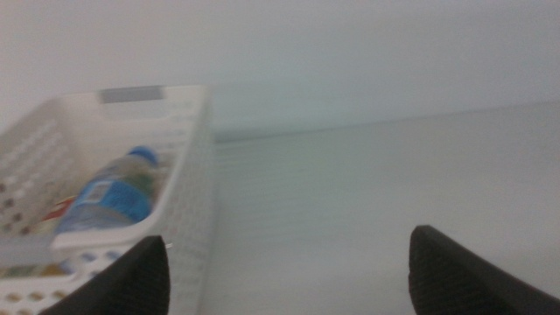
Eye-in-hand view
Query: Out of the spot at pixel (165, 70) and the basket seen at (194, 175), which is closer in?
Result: The basket seen at (194, 175) is closer.
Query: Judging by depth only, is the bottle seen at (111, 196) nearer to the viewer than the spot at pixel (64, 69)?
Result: Yes.
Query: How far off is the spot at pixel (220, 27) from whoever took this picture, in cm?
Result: Approximately 57.3 centimetres.
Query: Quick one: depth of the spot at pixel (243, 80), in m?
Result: 0.614 metres from the camera.
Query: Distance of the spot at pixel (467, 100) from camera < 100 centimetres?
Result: Yes.
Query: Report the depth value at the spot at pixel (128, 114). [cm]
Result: Depth: 46.6 centimetres.
